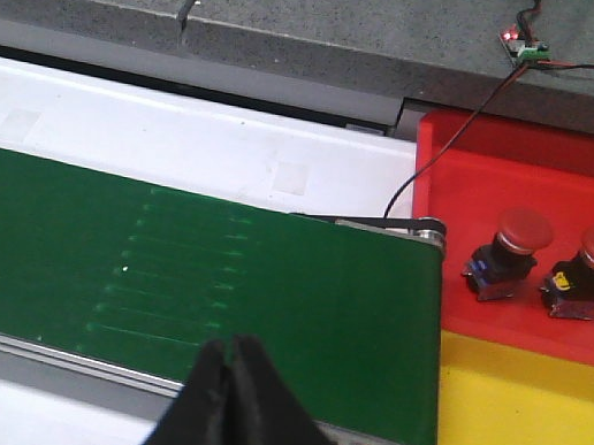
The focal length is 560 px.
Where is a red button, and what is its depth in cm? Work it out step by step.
Position in the image: (524, 230)
Endpoints: (499, 231), (551, 231)
Size in the image = 551 − 499 = 52 px
True size ≈ 3.5 cm
Depth = focal length × true size ÷ size in the image = 560 × 3.5 ÷ 52 = 37.7 cm
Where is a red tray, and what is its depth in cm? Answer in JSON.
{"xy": [507, 163], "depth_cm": 54.6}
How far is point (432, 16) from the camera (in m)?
0.542
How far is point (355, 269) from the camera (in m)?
0.383
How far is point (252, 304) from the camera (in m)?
0.365
